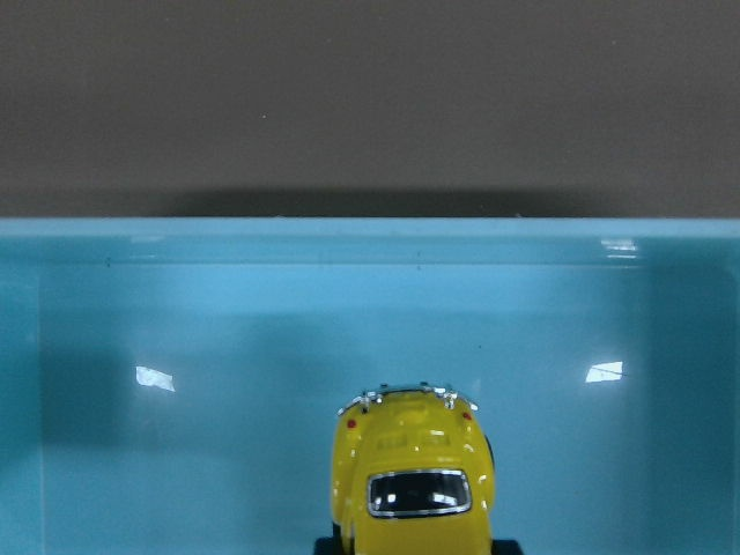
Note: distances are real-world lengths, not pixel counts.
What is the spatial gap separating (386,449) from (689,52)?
0.22 m

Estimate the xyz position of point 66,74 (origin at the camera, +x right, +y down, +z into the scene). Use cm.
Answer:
(-13.8, -9.1, 24.1)

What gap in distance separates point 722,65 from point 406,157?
0.15 meters

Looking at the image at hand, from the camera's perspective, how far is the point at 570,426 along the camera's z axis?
237mm

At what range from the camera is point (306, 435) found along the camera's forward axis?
23.6 cm

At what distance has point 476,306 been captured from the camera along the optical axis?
0.775 feet

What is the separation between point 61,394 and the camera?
0.24m

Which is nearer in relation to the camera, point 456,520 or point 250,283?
point 456,520

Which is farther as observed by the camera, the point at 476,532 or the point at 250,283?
the point at 250,283

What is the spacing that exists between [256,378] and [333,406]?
3.6cm

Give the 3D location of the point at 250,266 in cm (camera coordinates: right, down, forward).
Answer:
(-5.3, -0.4, 23.7)

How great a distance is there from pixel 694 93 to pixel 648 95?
0.02 m

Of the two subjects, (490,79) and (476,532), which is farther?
(490,79)

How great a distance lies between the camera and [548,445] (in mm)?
237

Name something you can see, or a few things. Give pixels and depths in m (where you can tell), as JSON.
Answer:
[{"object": "bin wall", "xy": [371, 238]}, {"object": "car", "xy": [413, 475], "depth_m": 0.140}]

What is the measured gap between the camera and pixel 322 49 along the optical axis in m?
0.24

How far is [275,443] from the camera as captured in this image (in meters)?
0.24

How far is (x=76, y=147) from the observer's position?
0.790 feet
